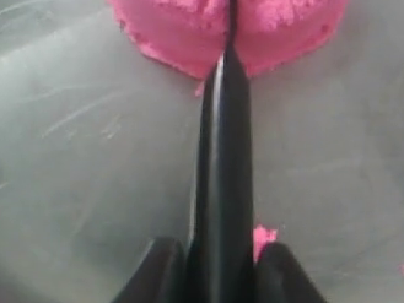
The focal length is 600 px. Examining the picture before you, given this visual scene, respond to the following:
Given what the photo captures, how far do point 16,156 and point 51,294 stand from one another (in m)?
0.039

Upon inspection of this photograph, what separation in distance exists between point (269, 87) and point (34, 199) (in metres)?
0.073

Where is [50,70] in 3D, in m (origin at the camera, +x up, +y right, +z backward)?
(0.023, -0.043, -0.176)

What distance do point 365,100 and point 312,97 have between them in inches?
0.61

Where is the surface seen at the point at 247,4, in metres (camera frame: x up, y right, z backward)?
(0.034, 0.010, -0.139)

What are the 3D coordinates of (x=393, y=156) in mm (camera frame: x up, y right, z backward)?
(-1, 55, -172)

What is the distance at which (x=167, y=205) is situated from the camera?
168mm

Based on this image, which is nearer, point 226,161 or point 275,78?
point 226,161

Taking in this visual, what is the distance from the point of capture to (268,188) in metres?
0.170

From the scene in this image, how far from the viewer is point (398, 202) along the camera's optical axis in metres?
0.170

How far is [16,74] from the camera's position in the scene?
6.90 inches

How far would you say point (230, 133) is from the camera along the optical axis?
0.129 m

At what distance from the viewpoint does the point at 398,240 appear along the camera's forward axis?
0.168 metres

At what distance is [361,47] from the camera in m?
0.178

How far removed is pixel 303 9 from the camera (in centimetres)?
14.0

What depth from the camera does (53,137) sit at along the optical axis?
17.2 cm

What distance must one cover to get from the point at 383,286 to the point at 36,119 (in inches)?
4.24

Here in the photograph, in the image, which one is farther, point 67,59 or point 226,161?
point 67,59

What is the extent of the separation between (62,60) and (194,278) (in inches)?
3.35
